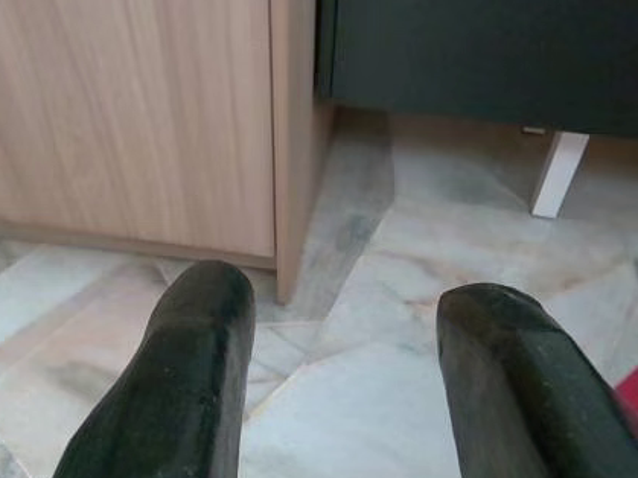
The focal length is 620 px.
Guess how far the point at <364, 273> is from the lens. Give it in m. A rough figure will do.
0.91 m.
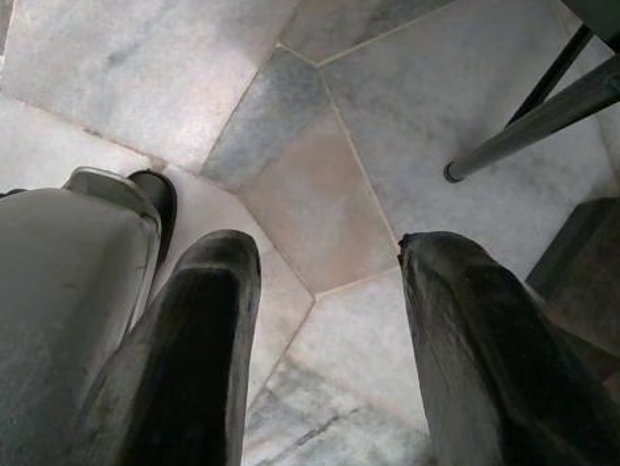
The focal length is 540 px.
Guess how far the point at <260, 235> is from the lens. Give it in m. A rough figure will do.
0.64 m.
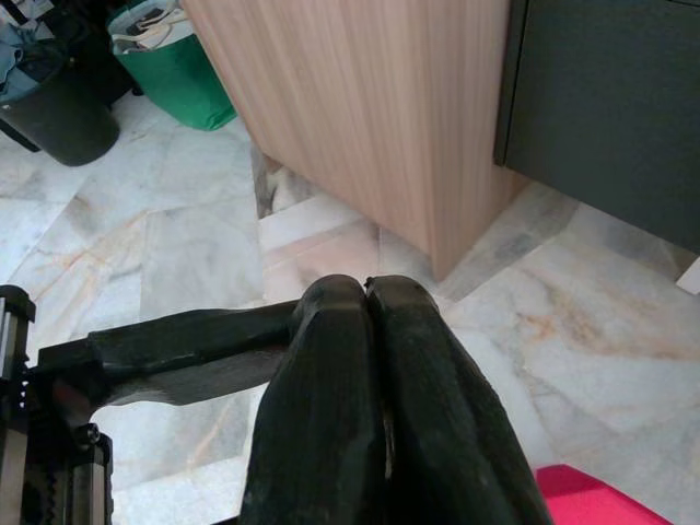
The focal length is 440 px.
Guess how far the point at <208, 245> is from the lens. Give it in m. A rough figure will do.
1.13 m.
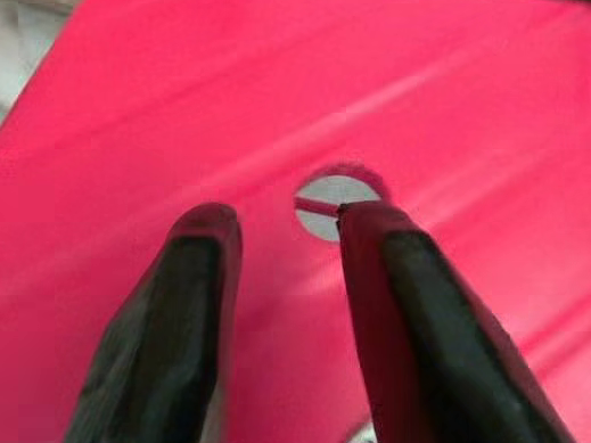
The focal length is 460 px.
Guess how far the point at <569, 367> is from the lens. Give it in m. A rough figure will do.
0.13 m.
